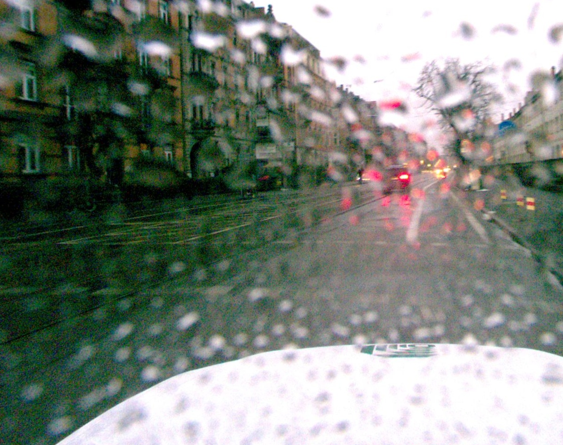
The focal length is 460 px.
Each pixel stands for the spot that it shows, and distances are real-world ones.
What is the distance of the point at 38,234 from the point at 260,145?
23.9m

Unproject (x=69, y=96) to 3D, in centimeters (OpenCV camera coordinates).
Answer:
(-965, -601, 2426)

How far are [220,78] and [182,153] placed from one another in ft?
31.0

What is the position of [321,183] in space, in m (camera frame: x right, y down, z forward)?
(4.79, -4.34, 51.74)

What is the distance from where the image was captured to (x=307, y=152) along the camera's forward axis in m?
65.4

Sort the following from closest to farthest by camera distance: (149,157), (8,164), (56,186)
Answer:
(56,186), (8,164), (149,157)

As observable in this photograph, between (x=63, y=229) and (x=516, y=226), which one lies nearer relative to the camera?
(x=516, y=226)

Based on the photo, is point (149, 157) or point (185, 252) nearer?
point (185, 252)

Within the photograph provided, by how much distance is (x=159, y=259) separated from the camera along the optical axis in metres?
9.58

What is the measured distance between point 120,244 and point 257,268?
5.88 m

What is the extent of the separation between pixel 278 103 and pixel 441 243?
161 feet

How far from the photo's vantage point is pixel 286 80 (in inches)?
2307

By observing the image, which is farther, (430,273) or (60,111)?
(60,111)

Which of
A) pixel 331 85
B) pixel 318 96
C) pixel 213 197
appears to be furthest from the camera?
pixel 331 85

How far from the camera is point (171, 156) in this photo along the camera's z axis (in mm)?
37732

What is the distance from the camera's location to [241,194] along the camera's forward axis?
34838 millimetres

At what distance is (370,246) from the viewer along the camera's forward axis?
9178 millimetres

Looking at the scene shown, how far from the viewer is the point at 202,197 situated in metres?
31.0

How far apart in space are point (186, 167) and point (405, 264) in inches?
1303

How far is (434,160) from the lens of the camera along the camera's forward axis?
31.8 meters

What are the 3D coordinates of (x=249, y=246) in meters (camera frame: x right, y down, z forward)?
(-0.56, 0.47, 10.29)

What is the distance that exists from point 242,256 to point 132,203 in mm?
17819

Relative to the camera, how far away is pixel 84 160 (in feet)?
97.4
